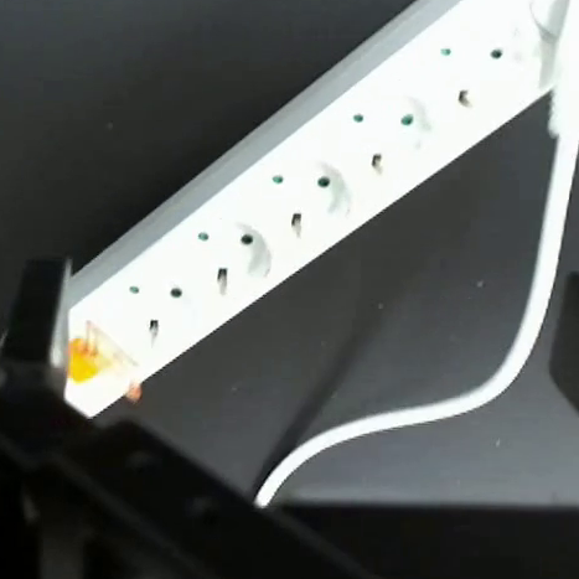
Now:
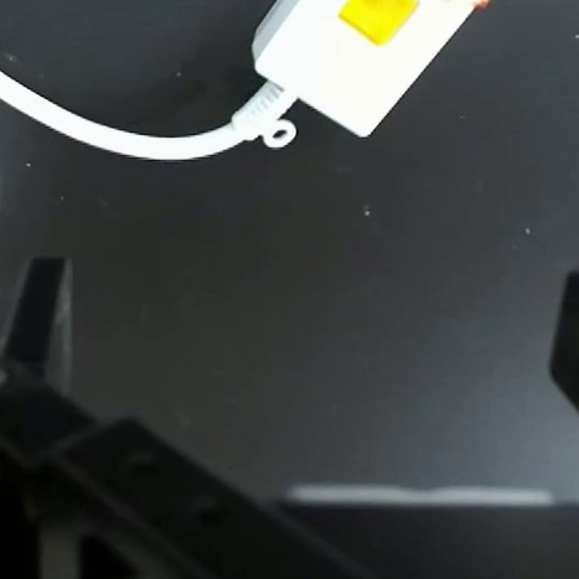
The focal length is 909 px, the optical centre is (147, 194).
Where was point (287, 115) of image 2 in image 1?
hidden
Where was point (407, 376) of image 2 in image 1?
out of view
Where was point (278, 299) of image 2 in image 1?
out of view
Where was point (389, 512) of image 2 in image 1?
on the gripper
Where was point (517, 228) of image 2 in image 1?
hidden
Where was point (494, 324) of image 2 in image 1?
hidden
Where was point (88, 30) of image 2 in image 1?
out of view
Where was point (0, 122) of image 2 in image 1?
out of view
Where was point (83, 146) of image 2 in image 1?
out of view
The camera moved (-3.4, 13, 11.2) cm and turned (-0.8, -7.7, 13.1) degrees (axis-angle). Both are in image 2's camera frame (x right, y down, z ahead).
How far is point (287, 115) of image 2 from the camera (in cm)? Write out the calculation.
In image 1: hidden, so can't triangulate
Estimated depth ≈ 36.3 cm
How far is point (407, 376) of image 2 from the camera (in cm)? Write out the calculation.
In image 1: out of view, so can't triangulate
Estimated depth ≈ 41.7 cm
